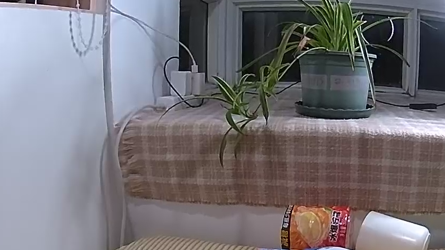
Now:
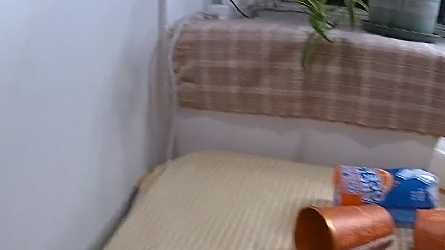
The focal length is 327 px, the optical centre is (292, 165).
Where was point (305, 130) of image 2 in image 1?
[241, 214]
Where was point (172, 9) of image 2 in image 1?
[118, 107]
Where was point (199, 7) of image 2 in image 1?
[149, 100]
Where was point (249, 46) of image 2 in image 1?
[183, 140]
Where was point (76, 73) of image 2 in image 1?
[30, 170]
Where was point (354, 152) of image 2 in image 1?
hidden
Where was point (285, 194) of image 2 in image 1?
out of view
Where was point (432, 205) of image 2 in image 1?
out of view
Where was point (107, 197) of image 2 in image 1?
out of view
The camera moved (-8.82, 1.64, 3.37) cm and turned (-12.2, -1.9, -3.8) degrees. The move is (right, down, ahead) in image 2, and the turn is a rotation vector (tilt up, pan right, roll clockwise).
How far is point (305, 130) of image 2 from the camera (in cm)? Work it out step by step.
In image 1: (241, 214)
Lens distortion: small
With the camera's turn undone = (241, 214) rotated by (12.2, 1.9, 3.8) degrees = (252, 141)
Parallax in x = 252 - 305 = -53 px
Pixels from centre = 252 - 292 = -40 px
Depth = (focal length · move right - pixels from centre · move ahead) / parallax = (327 · (-8.82) - (-40) · 3.37) / (-53) = (-2884.14 - (-134.8)) / (-53) = -2749.34 / (-53) = 51.9 cm
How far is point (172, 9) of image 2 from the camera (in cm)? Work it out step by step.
In image 1: (118, 107)
Lens distortion: too large to triangulate
Depth by eye ≈ 45.8 cm
